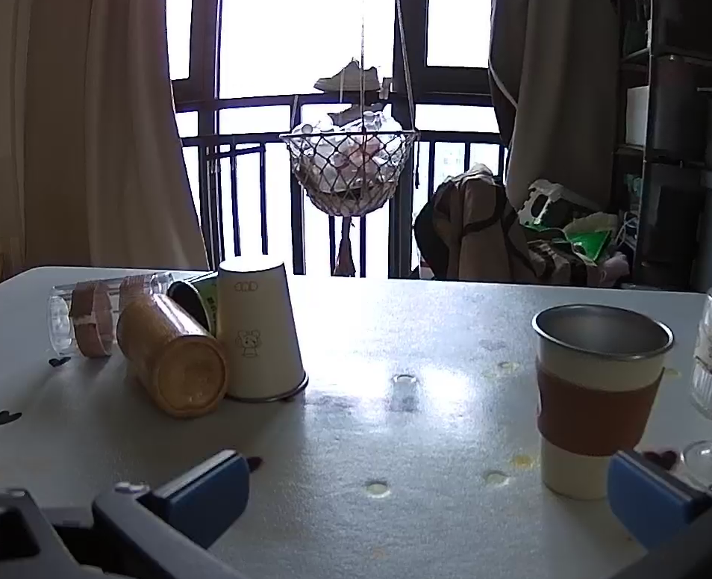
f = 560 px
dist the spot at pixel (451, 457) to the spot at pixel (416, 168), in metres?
1.839 m
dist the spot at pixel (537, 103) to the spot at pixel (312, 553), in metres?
1.806 m
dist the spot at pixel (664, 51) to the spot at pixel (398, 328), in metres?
1.183 m
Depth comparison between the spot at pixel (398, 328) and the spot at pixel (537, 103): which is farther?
the spot at pixel (537, 103)
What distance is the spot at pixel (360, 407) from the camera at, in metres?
0.414 m
